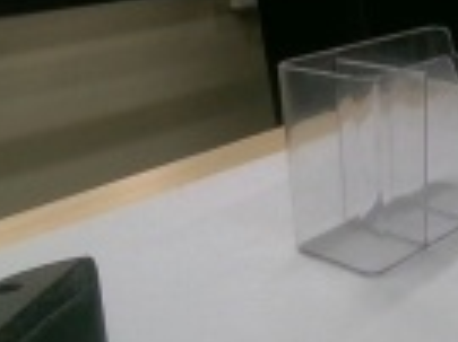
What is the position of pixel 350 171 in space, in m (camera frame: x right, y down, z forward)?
(0.059, 0.000, 0.350)

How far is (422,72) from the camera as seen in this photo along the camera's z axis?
13.64 inches

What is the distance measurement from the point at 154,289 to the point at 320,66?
14.0 cm

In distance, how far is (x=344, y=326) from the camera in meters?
0.322

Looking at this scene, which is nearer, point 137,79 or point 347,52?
point 347,52

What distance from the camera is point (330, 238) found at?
0.374 metres

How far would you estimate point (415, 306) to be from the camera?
32.9 cm

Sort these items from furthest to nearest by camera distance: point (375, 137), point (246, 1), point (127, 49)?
point (246, 1), point (127, 49), point (375, 137)

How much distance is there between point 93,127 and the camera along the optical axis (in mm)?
1804

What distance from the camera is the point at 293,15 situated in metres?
1.598

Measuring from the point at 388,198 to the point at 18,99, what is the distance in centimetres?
142.8

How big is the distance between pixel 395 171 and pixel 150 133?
1.586m

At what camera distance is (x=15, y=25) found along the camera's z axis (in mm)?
1649

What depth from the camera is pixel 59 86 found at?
1734 mm

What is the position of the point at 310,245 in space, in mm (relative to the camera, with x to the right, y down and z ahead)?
(43, 39, 388)

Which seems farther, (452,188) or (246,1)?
(246,1)

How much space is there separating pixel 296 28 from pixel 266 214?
1213mm

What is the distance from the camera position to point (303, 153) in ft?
1.217

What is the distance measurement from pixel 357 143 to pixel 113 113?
1.527 metres

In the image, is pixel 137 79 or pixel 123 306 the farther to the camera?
pixel 137 79

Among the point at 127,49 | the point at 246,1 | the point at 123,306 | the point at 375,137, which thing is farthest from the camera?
the point at 246,1

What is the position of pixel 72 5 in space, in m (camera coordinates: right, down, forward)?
(-0.235, -0.261, 1.276)

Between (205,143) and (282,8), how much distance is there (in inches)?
21.59
